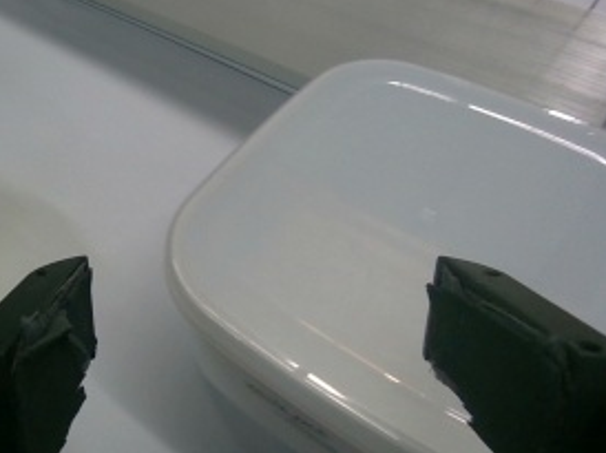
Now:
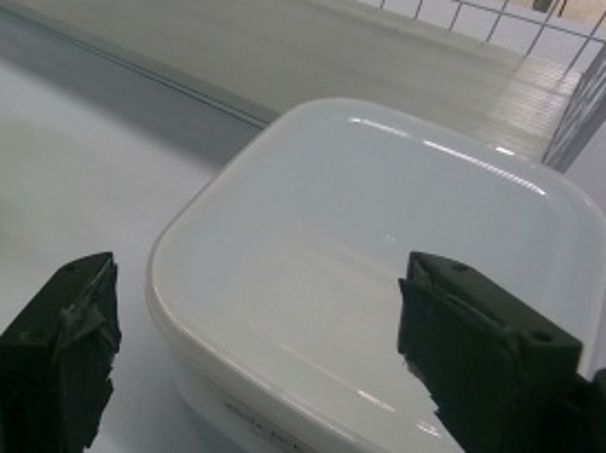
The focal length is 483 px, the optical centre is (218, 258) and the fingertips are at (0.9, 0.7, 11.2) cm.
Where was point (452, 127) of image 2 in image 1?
[502, 90]
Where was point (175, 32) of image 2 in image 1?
out of view
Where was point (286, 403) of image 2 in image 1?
[311, 388]
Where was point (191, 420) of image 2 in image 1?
[212, 398]
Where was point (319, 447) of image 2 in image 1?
[344, 434]
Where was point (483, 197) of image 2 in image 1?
[534, 168]
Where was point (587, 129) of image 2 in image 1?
out of view
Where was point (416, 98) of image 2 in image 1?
[462, 60]
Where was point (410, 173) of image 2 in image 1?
[453, 141]
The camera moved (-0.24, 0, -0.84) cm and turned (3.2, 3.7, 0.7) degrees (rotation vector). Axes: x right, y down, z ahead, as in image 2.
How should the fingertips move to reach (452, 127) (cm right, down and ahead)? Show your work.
In image 1: (502, 90)
Lens distortion: small
Corrected for the turn = (502, 90) rotated by (-3.2, -3.7, -0.7) degrees = (455, 122)
Parallax in y = 122 - 127 = -5 px, too small to triangulate
Depth ≈ 25.8 cm
Right of the camera = (x - centre x) * depth / focal length = (452 - 218) * 25.8 / 483 = 12.5 cm
Down from the camera = (y - centre y) * depth / focal length = (127 - 258) * 25.8 / 483 = -7.0 cm
Offset = (right, down, depth) - fingertips = (12.5, -7.0, 25.8) - (0.9, 0.7, 11.2) = (11.6, -7.7, 14.6) cm
Between the fingers? no
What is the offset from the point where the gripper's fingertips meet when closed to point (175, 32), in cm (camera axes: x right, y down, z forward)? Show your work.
In image 1: out of view, so can't triangulate
Depth ≈ 31.5 cm
Right of the camera ≈ -2.8 cm
Down from the camera ≈ -14.9 cm
Offset = (right, down, depth) - fingertips = (-2.8, -14.9, 31.5) - (0.9, 0.7, 11.2) = (-3.7, -15.6, 20.3) cm
Between the fingers? no
